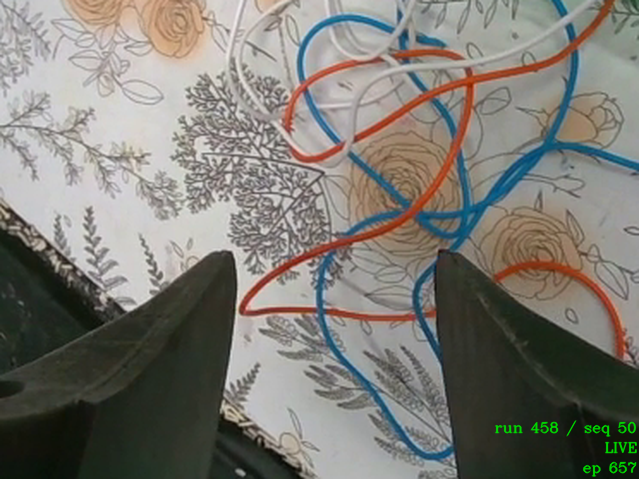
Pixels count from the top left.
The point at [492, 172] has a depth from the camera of 19.2 cm.
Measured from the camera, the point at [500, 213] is 19.3 cm away.
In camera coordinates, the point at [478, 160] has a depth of 19.3 cm.
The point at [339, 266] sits 22.4 cm from the camera.
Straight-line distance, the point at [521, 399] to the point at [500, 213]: 12.0 cm.
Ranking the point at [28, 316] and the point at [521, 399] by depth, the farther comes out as the point at [28, 316].
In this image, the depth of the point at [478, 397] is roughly 10.4 cm.
